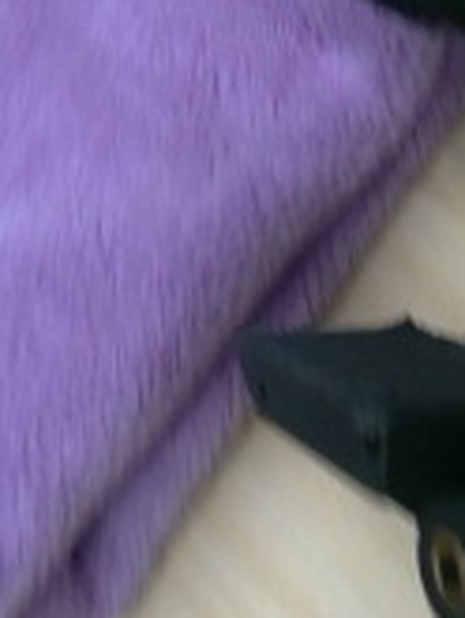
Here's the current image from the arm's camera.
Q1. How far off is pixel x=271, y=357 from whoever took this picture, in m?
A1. 0.092 m.

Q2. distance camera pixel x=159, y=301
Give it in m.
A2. 0.153 m.

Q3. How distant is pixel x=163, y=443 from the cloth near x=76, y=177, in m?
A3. 0.057 m.

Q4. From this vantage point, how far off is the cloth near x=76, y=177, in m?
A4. 0.171 m.

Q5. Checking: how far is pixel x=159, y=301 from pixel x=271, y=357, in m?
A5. 0.064 m.

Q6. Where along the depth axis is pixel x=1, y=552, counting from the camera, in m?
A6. 0.163 m.

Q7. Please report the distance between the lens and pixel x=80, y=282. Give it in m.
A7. 0.166 m.

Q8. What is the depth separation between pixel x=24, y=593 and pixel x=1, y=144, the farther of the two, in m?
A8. 0.026 m.

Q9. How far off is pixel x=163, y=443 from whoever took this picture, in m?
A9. 0.163 m.

